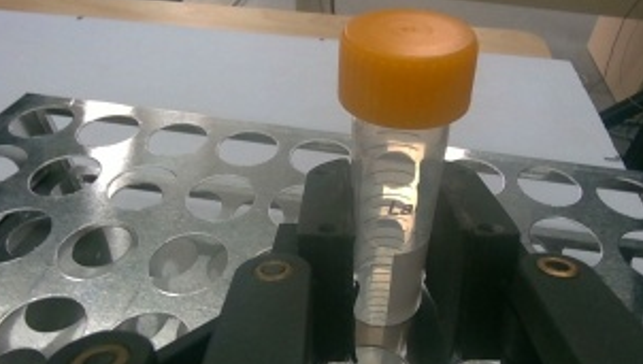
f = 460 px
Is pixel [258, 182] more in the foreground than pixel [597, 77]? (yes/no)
Yes
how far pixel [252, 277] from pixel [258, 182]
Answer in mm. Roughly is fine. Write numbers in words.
Sixty-seven millimetres
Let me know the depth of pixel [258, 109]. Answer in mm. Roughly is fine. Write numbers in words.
Three hundred millimetres
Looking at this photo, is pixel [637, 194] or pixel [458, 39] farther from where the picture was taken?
Pixel [637, 194]
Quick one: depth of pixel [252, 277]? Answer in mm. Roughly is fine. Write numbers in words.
Seventy millimetres
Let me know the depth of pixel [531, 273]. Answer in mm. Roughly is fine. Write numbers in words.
Sixty-nine millimetres
